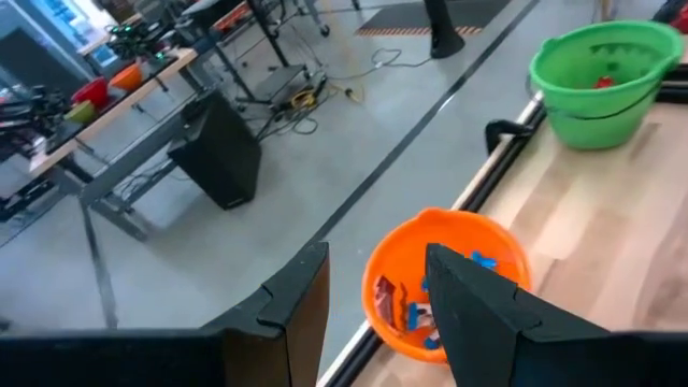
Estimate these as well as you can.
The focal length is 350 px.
Project the fingertip-to-orange basket at x=457, y=229 vector onto the approach axis: how long is it? In cm, please.
Answer: 27.5
Align with the orange basket at x=457, y=229: left or right?
Answer: right
